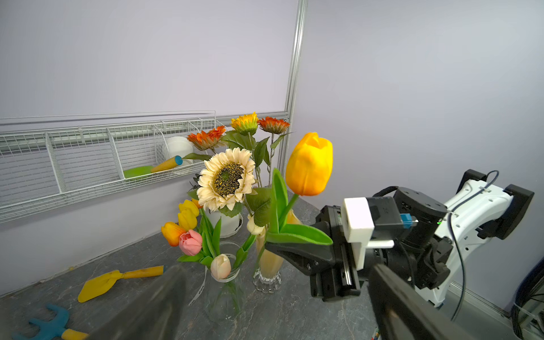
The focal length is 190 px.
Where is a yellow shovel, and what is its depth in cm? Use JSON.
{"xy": [99, 285], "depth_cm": 52.7}
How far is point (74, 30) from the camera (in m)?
0.436
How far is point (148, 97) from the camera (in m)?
0.579
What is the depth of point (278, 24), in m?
0.823
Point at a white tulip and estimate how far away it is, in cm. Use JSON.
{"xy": [220, 268], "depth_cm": 31.5}
